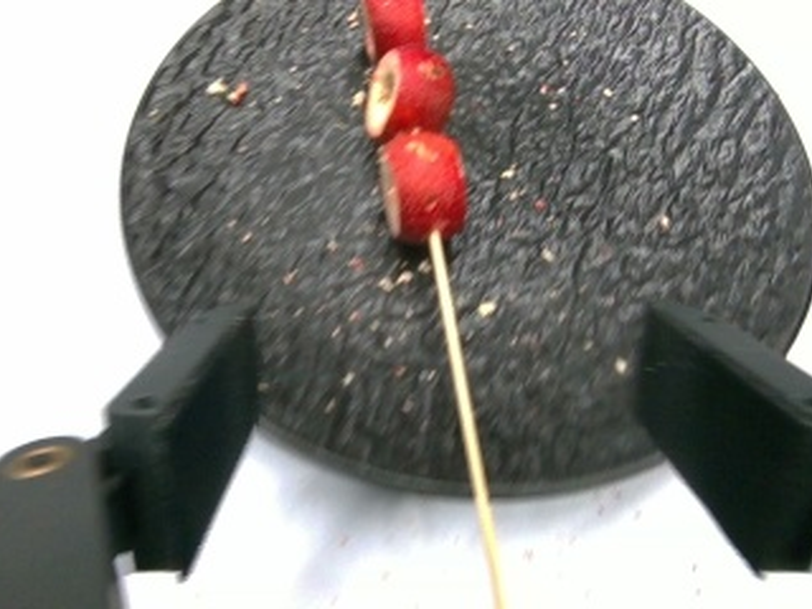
Quick check: width of the red hollowed fruit slice at (422, 176)?
1.0 inches.
